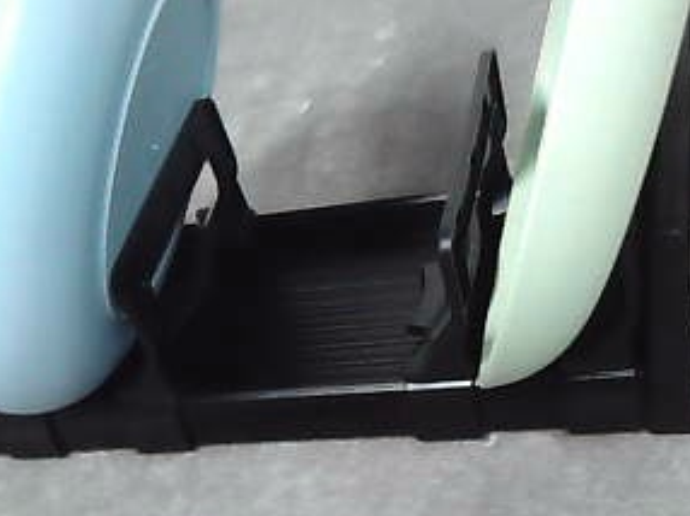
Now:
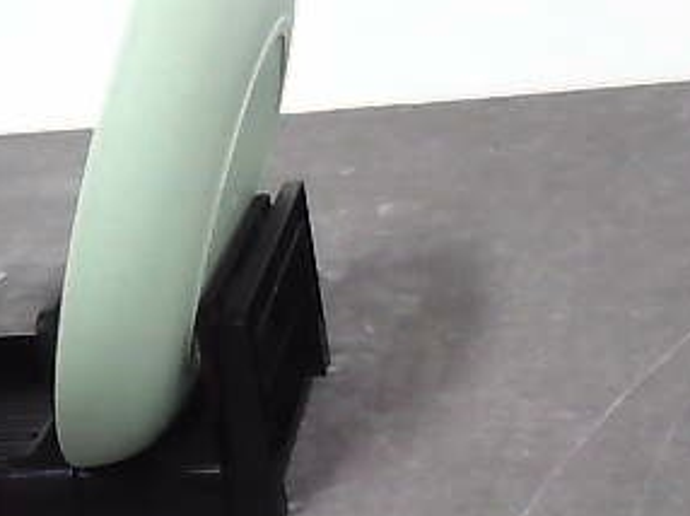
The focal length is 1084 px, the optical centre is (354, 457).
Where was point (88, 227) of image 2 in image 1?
[543, 187]
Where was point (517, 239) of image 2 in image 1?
out of view
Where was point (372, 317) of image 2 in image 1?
out of view
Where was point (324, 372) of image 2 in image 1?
out of view
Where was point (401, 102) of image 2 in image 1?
out of view
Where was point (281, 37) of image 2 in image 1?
out of view
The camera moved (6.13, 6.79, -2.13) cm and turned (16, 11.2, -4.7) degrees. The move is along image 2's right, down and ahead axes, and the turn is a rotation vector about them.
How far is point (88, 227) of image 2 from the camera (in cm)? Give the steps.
In image 1: (543, 187)
Lens distortion: small
Without the rotation = (543, 187) rotated by (-16, -11.2, 4.7) degrees = (334, 504)
Parallax in y = 504 - 227 = 277 px
Pixels from centre = 504 - 457 = 47 px
Depth = (focal length × move down - pixels from centre × move ahead) / parallax = (1084 × 6.79 - 47 × (-2.13)) / 277 = (7360.36 - (-100.11)) / 277 = 7460.47 / 277 = 26.9 cm
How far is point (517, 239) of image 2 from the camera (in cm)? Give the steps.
In image 1: out of view, so can't triangulate
Depth ≈ 53.4 cm
